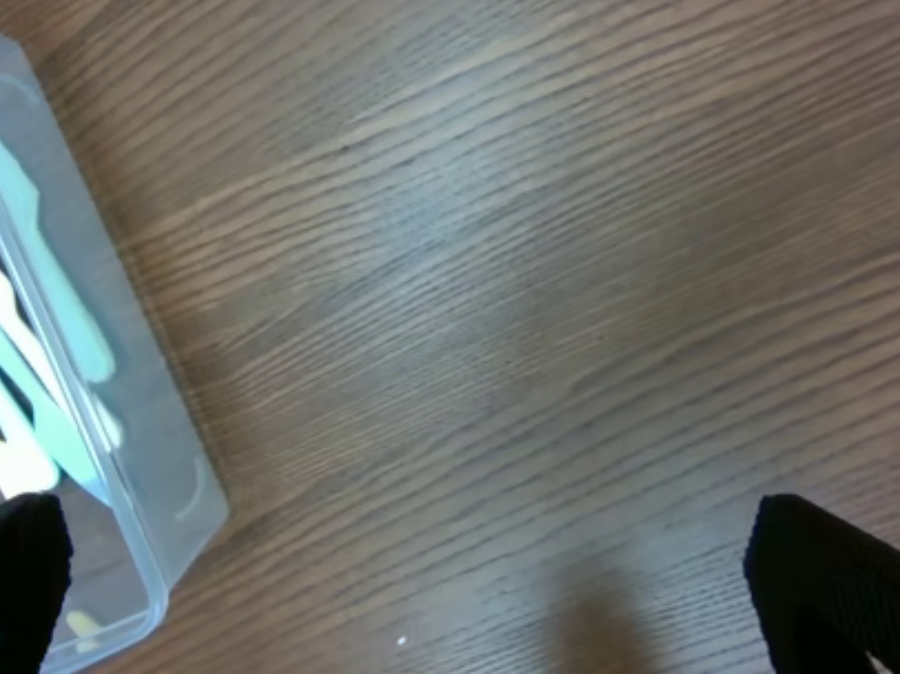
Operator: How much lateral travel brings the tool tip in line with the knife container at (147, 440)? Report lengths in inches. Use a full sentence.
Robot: The lateral move that lines the hand up with the knife container at (147, 440) is 5.2 inches left.
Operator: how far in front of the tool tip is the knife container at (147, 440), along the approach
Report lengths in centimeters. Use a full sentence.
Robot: The approach depth from the fingertips to the knife container at (147, 440) is about 23.0 centimeters.
